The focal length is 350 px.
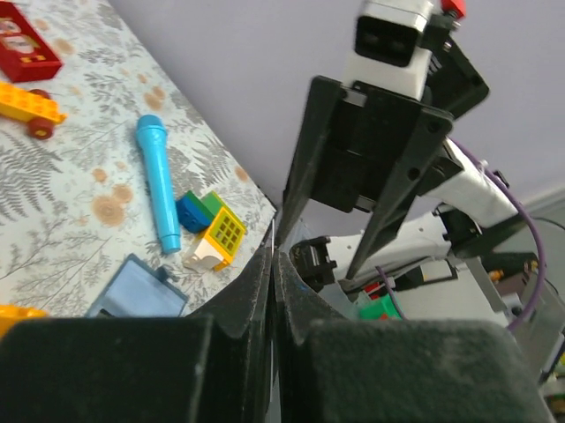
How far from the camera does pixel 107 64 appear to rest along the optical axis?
599 mm

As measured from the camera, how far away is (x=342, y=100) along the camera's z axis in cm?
25.6

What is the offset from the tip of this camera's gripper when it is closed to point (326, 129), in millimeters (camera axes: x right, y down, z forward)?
(38, -80, 100)

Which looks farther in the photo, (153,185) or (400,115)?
(153,185)

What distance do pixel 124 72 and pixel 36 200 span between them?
34.0cm

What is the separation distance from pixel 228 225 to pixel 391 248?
10.92 inches

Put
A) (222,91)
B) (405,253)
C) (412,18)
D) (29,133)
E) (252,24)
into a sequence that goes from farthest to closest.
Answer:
1. (222,91)
2. (252,24)
3. (405,253)
4. (29,133)
5. (412,18)

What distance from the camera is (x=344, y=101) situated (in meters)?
0.26

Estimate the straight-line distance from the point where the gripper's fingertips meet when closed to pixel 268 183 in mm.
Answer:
730

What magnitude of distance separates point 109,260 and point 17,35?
32.2cm

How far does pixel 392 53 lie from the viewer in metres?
0.24

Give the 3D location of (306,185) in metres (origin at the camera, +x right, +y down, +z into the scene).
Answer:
(0.023, -0.021, 0.256)

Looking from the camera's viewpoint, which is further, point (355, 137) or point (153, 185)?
point (153, 185)

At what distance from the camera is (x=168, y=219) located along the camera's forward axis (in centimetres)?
50.7

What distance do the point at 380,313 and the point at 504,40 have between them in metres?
0.66

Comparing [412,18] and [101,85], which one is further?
[101,85]

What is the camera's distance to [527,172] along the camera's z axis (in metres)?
0.72

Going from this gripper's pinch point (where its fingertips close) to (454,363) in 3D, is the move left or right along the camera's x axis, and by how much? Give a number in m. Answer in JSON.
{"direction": "right", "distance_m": 0.018}

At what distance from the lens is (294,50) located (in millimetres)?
712

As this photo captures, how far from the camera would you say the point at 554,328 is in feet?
2.19

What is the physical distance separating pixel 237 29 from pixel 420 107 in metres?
0.60

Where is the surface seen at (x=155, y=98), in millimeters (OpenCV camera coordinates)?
(-233, -226, 668)

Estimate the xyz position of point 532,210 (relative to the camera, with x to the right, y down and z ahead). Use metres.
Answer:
(0.557, -0.009, 0.742)

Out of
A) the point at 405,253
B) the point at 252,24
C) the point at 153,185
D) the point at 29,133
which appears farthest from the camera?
the point at 252,24

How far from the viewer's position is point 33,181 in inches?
15.79

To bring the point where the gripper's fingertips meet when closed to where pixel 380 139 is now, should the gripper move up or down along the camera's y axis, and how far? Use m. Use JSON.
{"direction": "up", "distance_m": 0.074}

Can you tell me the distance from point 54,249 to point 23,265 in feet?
0.12
